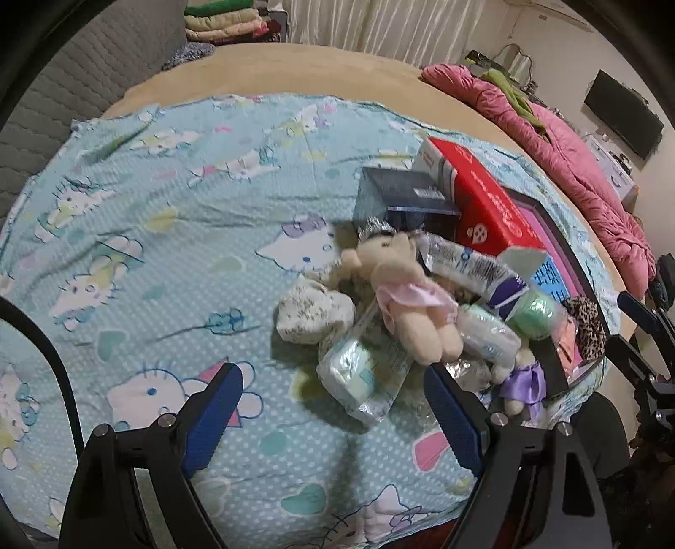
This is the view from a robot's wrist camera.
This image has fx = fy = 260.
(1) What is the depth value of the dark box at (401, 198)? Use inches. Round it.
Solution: approximately 8 in
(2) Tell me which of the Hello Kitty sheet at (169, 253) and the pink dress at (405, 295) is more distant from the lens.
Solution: the Hello Kitty sheet
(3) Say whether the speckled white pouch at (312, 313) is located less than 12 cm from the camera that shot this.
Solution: no
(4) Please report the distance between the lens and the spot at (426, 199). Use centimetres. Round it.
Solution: approximately 20 cm
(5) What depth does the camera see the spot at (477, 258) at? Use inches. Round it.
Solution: approximately 7 in
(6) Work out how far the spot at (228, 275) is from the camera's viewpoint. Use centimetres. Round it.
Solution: approximately 19 cm
